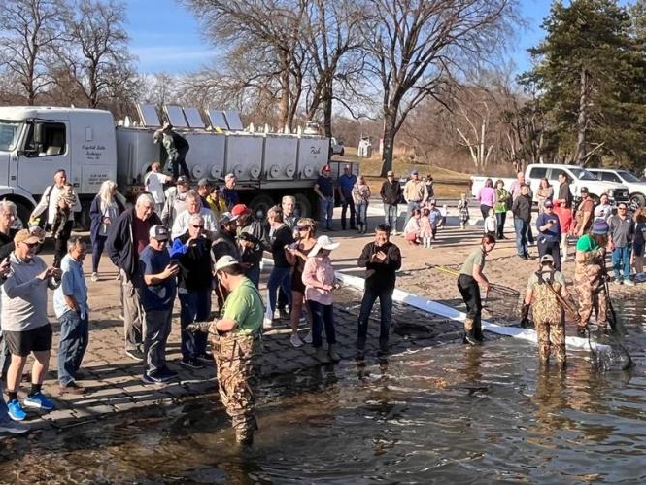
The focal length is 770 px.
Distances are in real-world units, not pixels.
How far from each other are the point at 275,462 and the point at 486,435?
7.04 ft

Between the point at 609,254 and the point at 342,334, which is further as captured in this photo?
the point at 609,254

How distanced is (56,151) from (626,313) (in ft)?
37.5

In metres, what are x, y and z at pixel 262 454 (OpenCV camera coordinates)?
(-0.53, 1.88, 6.89)

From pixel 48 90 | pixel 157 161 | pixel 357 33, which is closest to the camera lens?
pixel 157 161

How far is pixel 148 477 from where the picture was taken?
20.8 feet

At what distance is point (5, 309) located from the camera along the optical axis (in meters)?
7.21

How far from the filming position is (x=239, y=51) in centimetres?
3733

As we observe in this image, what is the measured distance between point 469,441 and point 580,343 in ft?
14.8

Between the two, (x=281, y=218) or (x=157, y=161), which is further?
(x=157, y=161)

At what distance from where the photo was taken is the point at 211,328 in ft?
22.6

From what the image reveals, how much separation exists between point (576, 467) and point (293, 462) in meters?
2.50

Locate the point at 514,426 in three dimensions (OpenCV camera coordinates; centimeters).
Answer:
(194, 186, 778)

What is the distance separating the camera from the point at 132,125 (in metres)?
17.4

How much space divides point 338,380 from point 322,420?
4.76 ft

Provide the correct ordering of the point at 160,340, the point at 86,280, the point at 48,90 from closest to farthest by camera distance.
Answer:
the point at 160,340 < the point at 86,280 < the point at 48,90

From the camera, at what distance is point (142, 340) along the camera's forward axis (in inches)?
367

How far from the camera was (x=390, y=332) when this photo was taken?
1155 centimetres

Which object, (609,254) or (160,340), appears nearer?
(160,340)

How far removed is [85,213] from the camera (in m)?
16.2

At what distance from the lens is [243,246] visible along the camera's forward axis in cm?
991

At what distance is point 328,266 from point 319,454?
133 inches

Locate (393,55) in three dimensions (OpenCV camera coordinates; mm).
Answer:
(3904, -10255, 42466)
